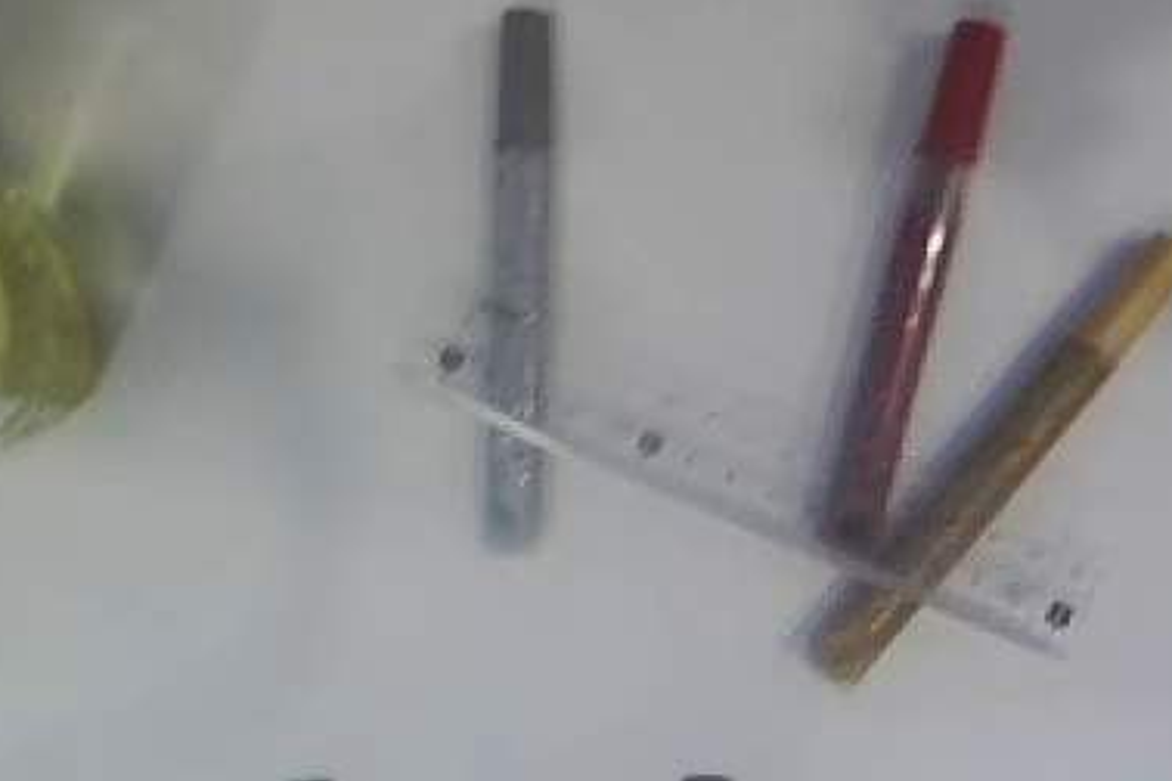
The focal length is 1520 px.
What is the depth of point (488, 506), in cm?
36.9
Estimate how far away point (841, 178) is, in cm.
36.2
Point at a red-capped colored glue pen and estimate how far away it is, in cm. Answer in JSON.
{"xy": [965, 88], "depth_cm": 35.3}
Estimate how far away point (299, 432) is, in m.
0.372
